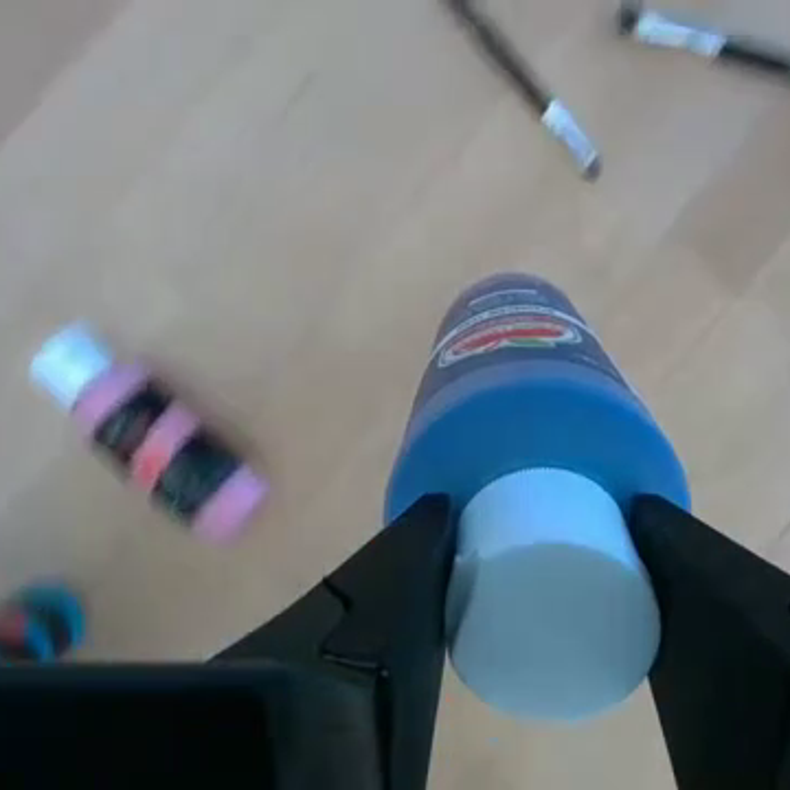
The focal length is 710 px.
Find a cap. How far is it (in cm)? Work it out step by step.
Pixel: (554, 606)
Endpoints: (553, 470), (553, 718)
Size in pixels = 718 − 470 = 248 px
Physical size ≈ 3.2 cm
Distance from the camera = focal length × physical size ÷ size in pixels = 710 × 3.2 ÷ 248 = 9.2 cm
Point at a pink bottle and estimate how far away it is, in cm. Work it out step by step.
Pixel: (139, 424)
Endpoints: (49, 338), (242, 524)
Size in pixels = √((242 − 49)² + (524 − 338)²) = 268 px
Physical size ≈ 11.3 cm
Distance from the camera = focal length × physical size ÷ size in pixels = 710 × 11.3 ÷ 268 = 29.9 cm
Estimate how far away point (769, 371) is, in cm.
34.0
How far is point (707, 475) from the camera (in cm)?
34.0
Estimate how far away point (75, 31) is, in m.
0.29
